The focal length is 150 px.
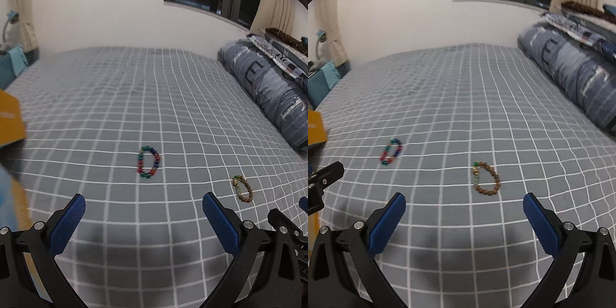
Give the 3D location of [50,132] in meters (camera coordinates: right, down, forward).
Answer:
(-0.274, -0.058, 0.312)

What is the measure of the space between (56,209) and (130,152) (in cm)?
18.7

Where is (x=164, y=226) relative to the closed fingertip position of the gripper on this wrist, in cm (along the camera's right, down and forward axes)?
(2.8, 7.8, 8.1)

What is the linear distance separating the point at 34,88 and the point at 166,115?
2.160 ft

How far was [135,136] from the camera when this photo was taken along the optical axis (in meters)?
0.343

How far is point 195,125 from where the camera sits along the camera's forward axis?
1.338 ft

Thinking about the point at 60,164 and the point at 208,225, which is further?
the point at 60,164

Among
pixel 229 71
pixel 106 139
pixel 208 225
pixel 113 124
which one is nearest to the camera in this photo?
pixel 208 225

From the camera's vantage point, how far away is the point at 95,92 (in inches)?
18.67

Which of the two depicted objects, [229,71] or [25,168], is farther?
[229,71]

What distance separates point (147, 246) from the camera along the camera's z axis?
188 mm

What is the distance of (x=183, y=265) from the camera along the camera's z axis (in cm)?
17.2

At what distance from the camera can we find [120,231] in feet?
0.641

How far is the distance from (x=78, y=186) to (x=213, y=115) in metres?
0.463

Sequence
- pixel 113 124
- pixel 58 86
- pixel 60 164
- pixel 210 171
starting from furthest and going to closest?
pixel 58 86 → pixel 113 124 → pixel 210 171 → pixel 60 164

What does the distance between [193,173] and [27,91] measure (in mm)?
799

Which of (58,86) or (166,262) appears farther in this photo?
(58,86)

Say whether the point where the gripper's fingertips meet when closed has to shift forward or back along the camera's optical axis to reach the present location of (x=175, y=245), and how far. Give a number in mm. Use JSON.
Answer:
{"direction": "forward", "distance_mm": 63}

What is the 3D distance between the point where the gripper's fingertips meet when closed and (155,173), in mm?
148

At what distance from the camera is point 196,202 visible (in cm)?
24.7

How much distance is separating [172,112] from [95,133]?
23.8 cm

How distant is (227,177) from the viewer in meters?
0.292

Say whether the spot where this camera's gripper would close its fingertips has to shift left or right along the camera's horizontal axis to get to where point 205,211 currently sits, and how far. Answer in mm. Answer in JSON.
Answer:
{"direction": "right", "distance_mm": 52}

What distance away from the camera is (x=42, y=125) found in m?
0.328

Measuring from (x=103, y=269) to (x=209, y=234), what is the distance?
0.179 meters

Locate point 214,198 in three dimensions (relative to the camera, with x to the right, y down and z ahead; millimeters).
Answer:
(45, 32, 97)

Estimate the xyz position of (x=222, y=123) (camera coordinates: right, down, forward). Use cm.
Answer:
(22.9, -10.0, 44.2)
